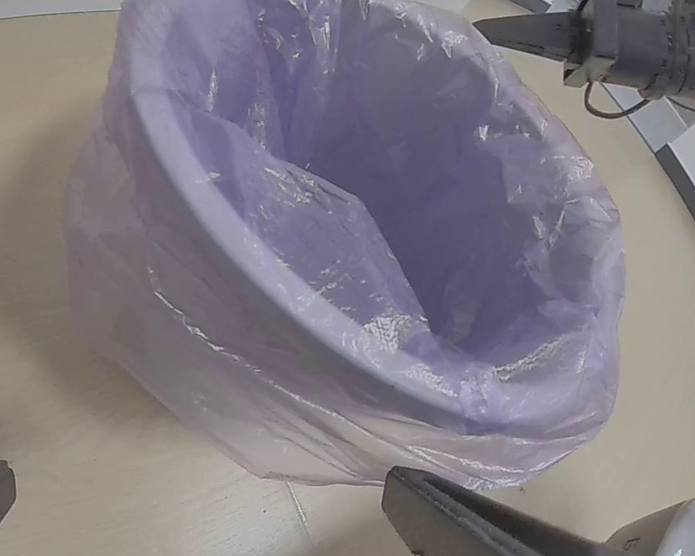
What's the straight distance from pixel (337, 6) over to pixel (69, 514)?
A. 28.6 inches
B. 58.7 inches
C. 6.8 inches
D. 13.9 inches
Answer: D
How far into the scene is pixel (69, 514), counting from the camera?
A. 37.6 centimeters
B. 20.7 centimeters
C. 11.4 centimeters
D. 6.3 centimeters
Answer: B
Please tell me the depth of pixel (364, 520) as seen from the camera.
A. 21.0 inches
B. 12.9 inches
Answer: B
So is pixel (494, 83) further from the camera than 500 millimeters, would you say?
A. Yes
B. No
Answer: B
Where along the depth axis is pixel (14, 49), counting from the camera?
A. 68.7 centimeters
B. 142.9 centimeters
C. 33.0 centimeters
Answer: C
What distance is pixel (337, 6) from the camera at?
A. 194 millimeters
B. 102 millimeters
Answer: A
